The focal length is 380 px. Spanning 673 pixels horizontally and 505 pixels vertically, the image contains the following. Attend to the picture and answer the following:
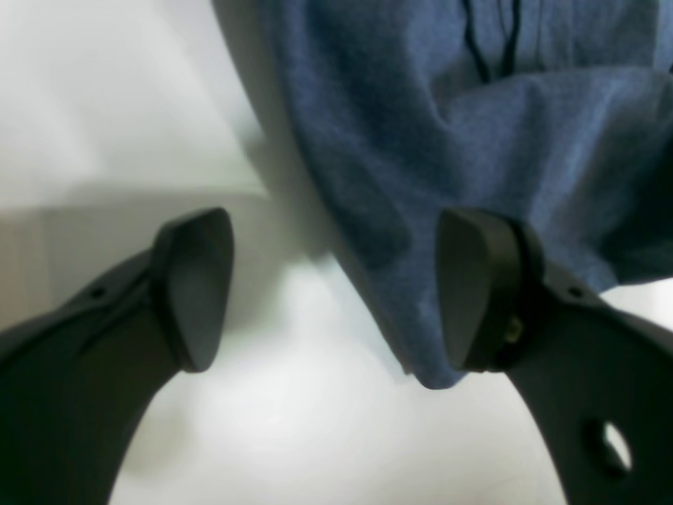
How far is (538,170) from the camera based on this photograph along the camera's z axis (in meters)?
0.157

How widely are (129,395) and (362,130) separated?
10.5cm

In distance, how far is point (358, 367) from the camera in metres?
0.143

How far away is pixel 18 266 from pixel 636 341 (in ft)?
0.433

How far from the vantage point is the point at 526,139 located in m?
0.155

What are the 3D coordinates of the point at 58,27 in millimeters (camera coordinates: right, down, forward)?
(-73, -59, 100)

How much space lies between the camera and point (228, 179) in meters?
0.121

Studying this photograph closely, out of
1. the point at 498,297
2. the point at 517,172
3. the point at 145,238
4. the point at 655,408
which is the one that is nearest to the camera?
the point at 655,408

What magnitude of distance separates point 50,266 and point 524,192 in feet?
0.544

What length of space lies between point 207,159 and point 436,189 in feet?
0.266

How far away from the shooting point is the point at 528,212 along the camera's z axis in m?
0.159

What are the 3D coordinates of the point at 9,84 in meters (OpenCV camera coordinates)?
(-0.081, -0.042, 0.095)

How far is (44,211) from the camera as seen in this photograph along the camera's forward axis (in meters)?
0.098

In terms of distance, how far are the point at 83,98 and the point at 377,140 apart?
0.088m

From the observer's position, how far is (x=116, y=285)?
0.077 m

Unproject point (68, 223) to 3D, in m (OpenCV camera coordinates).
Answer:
(-0.070, -0.008, 0.100)

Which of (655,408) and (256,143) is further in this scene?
(256,143)

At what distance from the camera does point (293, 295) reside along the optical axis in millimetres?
131

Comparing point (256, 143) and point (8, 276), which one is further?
point (256, 143)

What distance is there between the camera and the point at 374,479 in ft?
0.471

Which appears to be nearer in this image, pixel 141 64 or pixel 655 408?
pixel 655 408

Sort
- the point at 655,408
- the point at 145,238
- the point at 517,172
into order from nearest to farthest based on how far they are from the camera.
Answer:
the point at 655,408, the point at 145,238, the point at 517,172
